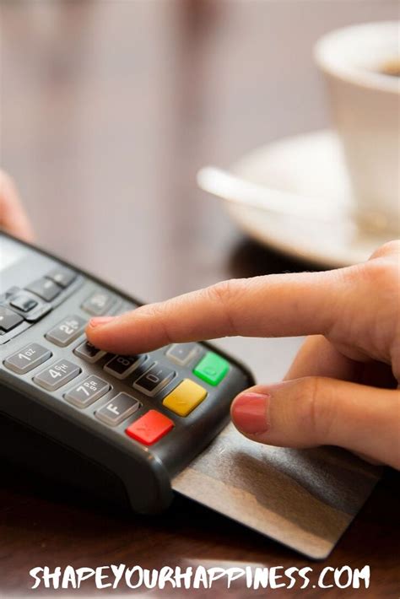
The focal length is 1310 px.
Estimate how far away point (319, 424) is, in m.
0.41
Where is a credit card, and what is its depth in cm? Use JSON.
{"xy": [280, 489], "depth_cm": 41.0}
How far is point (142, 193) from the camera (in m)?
0.63
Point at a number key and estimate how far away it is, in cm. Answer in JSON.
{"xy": [27, 358], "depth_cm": 41.2}
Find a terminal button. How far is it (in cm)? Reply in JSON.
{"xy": [149, 428], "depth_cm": 40.4}
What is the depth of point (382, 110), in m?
0.56
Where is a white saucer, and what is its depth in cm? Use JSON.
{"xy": [314, 183], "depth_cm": 63.6}
